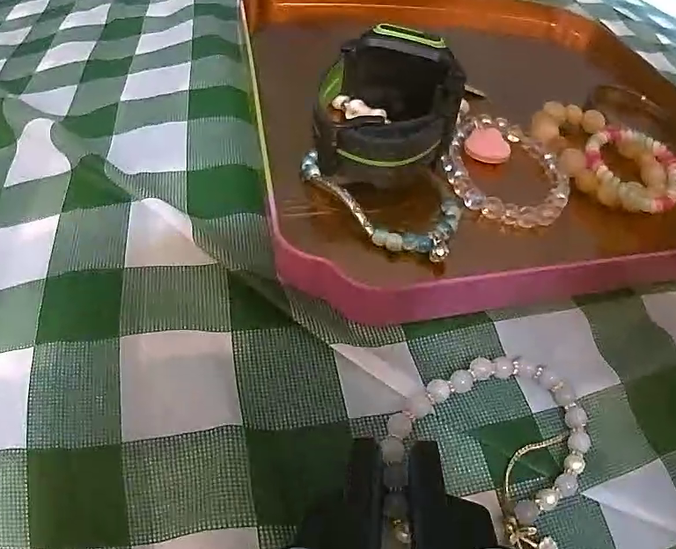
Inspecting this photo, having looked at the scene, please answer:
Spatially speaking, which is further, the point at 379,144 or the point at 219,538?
the point at 379,144

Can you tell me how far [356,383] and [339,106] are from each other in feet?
0.439

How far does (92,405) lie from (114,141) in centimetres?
11.7

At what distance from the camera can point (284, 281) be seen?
160mm

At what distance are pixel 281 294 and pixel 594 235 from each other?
12.2 cm

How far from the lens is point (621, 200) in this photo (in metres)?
0.199

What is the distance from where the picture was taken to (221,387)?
13.6 cm

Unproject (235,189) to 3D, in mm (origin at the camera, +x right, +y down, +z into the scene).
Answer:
(-36, -30, 186)

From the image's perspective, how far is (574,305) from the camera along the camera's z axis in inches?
6.45

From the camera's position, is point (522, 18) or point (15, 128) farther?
point (522, 18)

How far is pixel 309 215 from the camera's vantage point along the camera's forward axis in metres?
0.185

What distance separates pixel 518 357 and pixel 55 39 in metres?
0.312

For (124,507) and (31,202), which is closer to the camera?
(124,507)

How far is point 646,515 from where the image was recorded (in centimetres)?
11.7

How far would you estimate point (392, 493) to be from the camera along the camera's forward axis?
12.1 centimetres

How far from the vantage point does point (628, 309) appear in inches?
6.49

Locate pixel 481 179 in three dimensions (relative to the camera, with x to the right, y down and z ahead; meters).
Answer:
(0.056, -0.038, 0.206)
